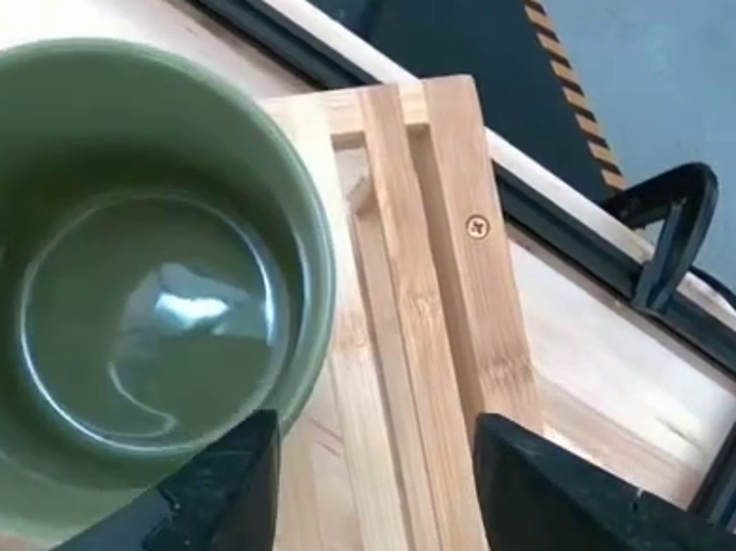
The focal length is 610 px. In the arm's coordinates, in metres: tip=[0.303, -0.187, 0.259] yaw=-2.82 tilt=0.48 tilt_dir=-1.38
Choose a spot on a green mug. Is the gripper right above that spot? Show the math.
Green mug: at (78, 283)
Where the gripper would land: (335, 423)
Offset right in the image ≈ -0.074 m
Offset up in the image ≈ 0.038 m
Image right, in the arm's axes = (cos(yaw), sin(yaw)) = (cos(-2.82), sin(-2.82)) = (-0.949, -0.316)
Image up, in the arm's axes = (-sin(yaw), cos(yaw)) = (0.316, -0.949)
Move = offset right * image right + offset up * image up = -0.074 * (-0.949, -0.316) + 0.038 * (0.316, -0.949) = (0.082, -0.013) m
Goal = tip + move = (0.303, -0.187) + (0.082, -0.013) = (0.385, -0.200) m
Length of the move = sqrt(0.082^2 + (-0.013)^2) = 0.083 m
Lined up (within 0.02 m)? 0.083 >= 0.02, so no
